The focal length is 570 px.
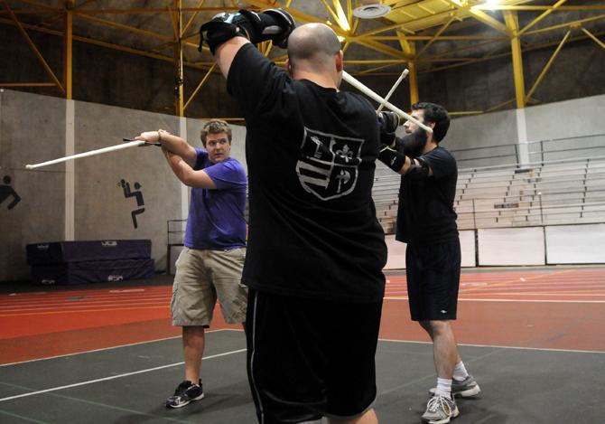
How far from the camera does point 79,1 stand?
18672 mm

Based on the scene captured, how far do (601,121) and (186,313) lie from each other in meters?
20.3

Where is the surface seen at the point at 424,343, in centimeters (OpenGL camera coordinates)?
(113, -121, -525)

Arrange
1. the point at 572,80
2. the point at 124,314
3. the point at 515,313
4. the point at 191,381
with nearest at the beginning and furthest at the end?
the point at 191,381 < the point at 515,313 < the point at 124,314 < the point at 572,80

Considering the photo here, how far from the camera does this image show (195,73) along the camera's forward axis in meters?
23.7

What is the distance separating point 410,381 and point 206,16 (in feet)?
63.4

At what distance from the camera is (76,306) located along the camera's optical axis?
1001 cm

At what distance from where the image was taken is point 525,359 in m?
4.39

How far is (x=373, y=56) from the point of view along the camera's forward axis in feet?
81.1

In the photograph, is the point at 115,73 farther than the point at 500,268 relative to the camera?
Yes

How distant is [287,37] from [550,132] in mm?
21283

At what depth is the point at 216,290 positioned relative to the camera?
3.96m

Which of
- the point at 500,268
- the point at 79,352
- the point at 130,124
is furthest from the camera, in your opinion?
the point at 130,124

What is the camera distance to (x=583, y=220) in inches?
631

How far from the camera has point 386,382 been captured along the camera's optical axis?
3.90 metres

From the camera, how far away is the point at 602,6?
19172 millimetres

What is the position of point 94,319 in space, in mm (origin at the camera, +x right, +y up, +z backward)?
(-2924, -1510, -7988)

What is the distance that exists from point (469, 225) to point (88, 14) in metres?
13.8

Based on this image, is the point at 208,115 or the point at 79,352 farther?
the point at 208,115

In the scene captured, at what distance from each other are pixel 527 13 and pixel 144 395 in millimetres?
23257

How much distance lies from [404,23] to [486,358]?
18157 mm

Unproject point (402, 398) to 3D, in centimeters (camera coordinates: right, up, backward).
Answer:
(62, -116, -355)

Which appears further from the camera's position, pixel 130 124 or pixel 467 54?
pixel 467 54
